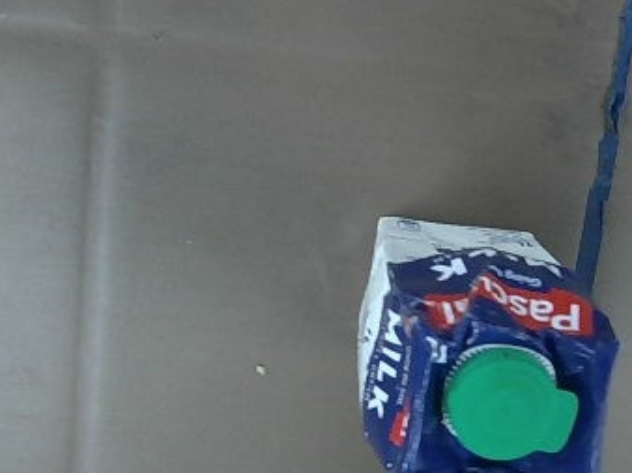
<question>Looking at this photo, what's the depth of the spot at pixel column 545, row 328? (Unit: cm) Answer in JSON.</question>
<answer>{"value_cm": 24.4}</answer>
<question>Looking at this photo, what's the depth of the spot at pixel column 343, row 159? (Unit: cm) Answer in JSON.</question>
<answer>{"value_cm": 41.0}</answer>
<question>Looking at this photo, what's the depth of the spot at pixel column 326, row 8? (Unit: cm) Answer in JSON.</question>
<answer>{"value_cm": 39.9}</answer>
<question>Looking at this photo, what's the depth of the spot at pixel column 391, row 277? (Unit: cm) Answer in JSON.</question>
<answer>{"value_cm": 29.2}</answer>
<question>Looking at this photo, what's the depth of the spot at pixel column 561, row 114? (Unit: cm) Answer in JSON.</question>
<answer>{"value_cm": 40.2}</answer>
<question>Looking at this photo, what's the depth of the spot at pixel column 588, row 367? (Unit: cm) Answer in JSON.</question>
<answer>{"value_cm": 23.4}</answer>
